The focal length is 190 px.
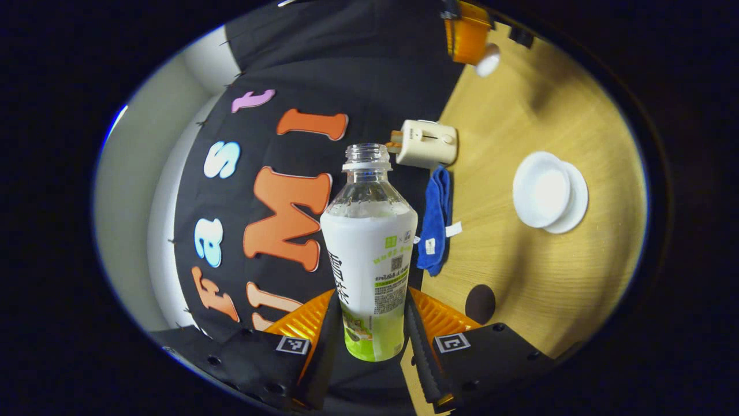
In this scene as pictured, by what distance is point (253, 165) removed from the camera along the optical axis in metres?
0.65

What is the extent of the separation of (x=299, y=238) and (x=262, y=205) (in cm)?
21.2

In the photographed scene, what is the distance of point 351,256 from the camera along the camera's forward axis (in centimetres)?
9.5

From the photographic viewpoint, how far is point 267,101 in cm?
61.4

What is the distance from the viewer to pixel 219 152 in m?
0.67

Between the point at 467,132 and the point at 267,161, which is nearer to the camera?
the point at 467,132

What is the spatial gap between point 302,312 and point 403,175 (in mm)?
610

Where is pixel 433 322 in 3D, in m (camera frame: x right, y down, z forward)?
(0.040, 0.078, 0.089)

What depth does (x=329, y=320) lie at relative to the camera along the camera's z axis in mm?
94

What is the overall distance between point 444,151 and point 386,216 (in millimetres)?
466

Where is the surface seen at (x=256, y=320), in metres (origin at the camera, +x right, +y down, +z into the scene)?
(-0.491, 0.545, 0.561)

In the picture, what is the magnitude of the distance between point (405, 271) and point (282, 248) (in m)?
0.59

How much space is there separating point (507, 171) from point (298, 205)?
616mm

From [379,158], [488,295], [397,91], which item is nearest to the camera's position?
[379,158]

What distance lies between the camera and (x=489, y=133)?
322 millimetres

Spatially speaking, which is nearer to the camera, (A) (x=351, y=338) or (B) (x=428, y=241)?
(A) (x=351, y=338)

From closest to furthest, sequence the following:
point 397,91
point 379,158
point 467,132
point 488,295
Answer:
point 379,158
point 488,295
point 467,132
point 397,91

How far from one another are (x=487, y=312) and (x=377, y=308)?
281 mm

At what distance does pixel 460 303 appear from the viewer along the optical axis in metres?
0.33

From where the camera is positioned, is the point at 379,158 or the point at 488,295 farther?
the point at 488,295

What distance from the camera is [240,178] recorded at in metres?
0.65

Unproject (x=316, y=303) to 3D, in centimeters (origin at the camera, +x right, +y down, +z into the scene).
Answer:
(-3.7, 7.5, 11.3)

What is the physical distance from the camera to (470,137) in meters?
0.41
